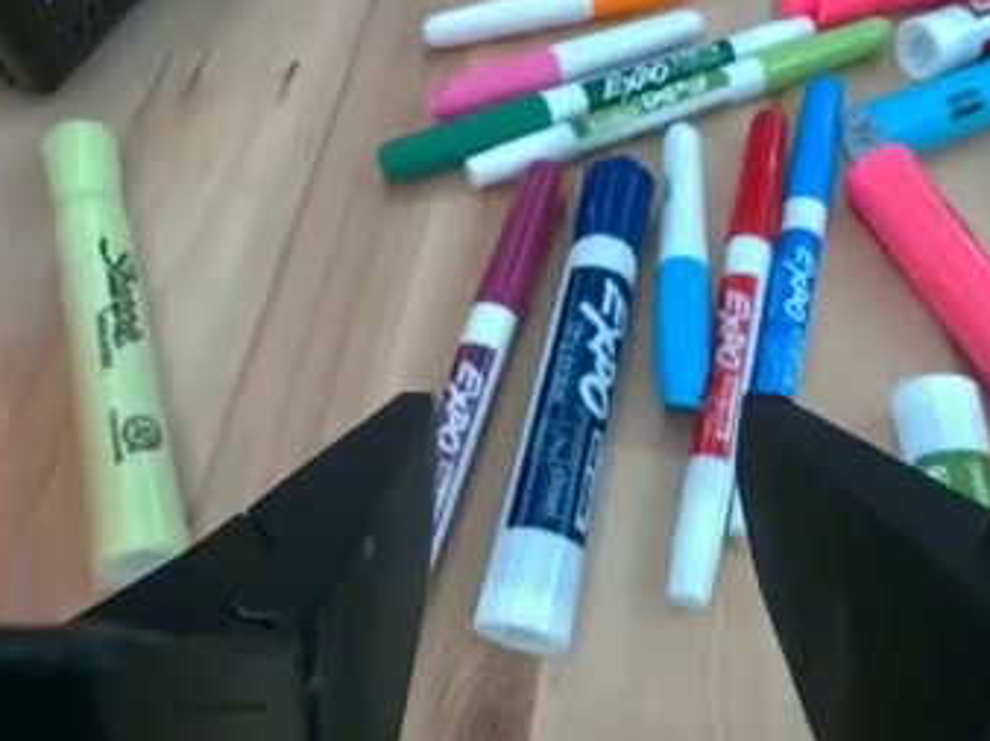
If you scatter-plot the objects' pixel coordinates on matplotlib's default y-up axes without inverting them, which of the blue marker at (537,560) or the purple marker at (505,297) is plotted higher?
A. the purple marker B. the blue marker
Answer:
B.
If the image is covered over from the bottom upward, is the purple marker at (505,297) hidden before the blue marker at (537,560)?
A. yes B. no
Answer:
B.
